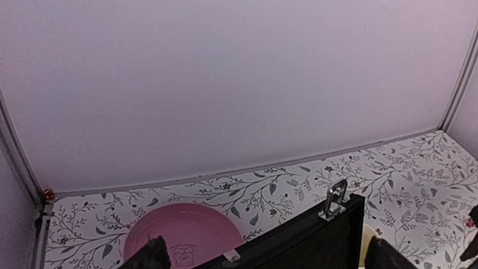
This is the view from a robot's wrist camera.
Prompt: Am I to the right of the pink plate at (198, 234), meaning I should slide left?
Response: yes

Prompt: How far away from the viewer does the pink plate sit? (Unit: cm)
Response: approx. 45cm

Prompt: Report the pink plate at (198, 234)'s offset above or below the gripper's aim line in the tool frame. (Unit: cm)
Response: 30cm down

